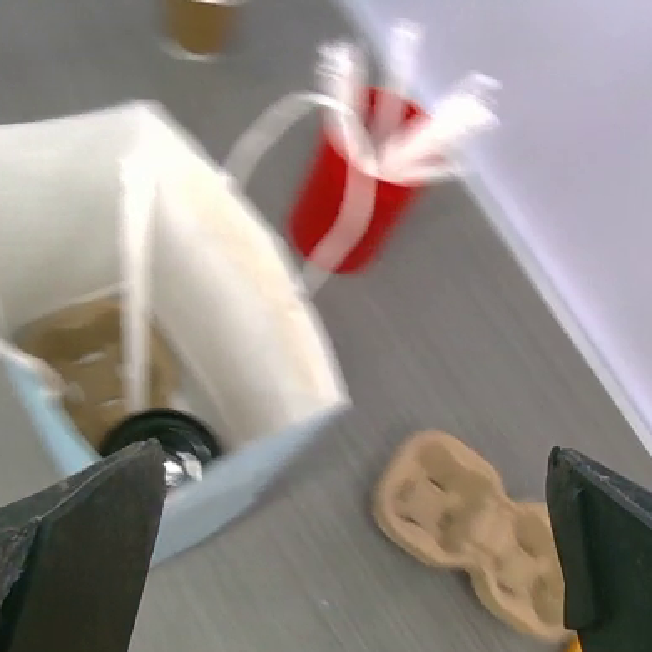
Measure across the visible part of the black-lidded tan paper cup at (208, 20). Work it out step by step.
Actual size ≈ 7.4 cm
Opposite edges: (163, 20), (234, 20)
Size in pixels = 234 − 163 = 71 px
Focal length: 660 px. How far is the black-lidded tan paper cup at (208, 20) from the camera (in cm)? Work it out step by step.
Distance = focal length × actual size / size in pixels = 660 × 7.4 / 71 = 68.8 cm
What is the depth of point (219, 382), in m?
0.520
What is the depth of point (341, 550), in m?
0.582
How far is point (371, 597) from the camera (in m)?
0.576
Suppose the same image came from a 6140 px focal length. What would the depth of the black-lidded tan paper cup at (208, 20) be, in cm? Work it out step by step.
Distance = focal length × actual size / size in pixels = 6140 × 7.4 / 71 = 639.9 cm
